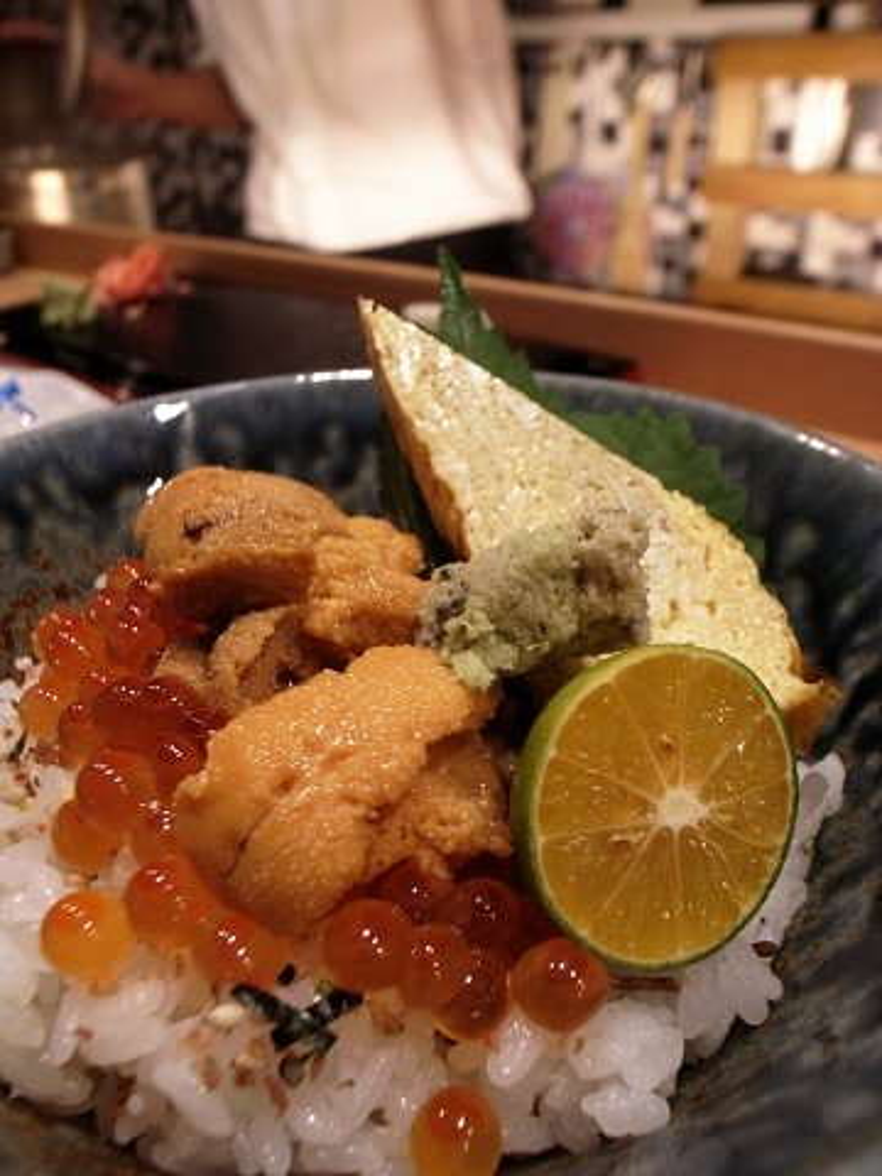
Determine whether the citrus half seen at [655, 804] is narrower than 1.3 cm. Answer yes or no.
no

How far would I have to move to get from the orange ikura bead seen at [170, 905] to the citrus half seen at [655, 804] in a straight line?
4.9 cm

